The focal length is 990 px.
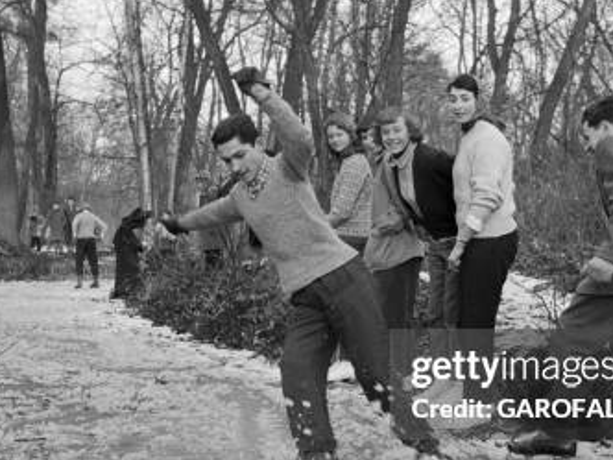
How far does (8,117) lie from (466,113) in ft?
71.8

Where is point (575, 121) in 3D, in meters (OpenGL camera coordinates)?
(4.76, 1.93, -17.68)

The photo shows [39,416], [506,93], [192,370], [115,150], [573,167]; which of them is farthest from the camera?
[115,150]

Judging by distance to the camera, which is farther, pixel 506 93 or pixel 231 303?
pixel 506 93

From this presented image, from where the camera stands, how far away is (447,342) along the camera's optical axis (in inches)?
234

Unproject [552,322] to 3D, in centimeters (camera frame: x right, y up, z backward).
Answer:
(176, -66, -706)

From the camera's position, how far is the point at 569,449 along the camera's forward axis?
17.2 feet

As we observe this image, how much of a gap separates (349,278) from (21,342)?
610cm

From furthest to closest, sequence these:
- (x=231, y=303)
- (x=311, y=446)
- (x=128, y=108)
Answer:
(x=128, y=108) > (x=231, y=303) > (x=311, y=446)

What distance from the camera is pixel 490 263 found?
5.58 meters

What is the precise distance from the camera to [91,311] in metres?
13.9

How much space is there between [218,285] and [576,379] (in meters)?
6.64

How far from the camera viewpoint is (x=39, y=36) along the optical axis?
3163 centimetres

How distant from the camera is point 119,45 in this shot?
32687mm

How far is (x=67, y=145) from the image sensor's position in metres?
54.6

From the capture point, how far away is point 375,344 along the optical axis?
15.6ft

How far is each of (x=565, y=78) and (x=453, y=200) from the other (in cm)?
1353

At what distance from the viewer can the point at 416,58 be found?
24147 millimetres

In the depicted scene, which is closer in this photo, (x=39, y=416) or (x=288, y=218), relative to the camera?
(x=288, y=218)

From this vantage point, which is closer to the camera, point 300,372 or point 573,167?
point 300,372

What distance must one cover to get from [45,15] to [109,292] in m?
17.4

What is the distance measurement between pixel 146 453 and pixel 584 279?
2.49 metres

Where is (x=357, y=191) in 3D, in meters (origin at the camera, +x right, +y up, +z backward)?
(0.36, 0.27, -7.03)
